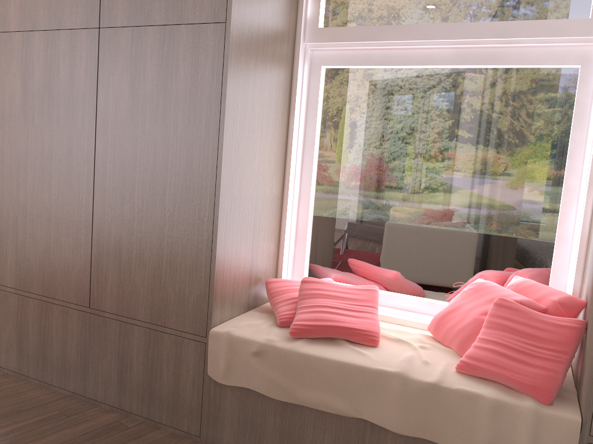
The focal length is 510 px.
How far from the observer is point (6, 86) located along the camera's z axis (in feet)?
8.61

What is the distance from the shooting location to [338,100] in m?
2.64

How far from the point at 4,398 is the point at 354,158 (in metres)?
2.10

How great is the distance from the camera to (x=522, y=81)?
228 centimetres

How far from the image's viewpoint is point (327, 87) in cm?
266

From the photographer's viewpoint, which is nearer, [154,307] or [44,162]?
[154,307]

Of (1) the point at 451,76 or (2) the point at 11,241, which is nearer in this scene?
(1) the point at 451,76

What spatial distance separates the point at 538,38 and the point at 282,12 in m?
1.14

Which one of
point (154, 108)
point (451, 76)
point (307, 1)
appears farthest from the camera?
point (307, 1)

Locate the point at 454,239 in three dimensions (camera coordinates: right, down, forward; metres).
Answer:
(0.75, 0.08, 2.45)

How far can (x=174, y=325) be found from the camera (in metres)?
2.28

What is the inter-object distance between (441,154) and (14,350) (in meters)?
2.44

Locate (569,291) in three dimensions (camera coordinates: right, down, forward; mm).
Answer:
(1175, 298, 2209)

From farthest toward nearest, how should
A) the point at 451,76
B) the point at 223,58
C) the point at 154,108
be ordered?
the point at 451,76 → the point at 154,108 → the point at 223,58

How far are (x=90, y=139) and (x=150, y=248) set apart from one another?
0.61m

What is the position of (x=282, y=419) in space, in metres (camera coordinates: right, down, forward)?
(-0.06, 0.80, 2.09)

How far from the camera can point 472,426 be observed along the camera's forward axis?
1760 mm

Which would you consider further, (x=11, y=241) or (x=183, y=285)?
(x=11, y=241)

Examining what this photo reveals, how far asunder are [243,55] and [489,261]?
1447 mm

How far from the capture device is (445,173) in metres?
2.45

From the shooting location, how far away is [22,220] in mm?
2646

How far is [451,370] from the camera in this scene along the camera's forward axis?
193 centimetres

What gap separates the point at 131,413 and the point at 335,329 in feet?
3.60
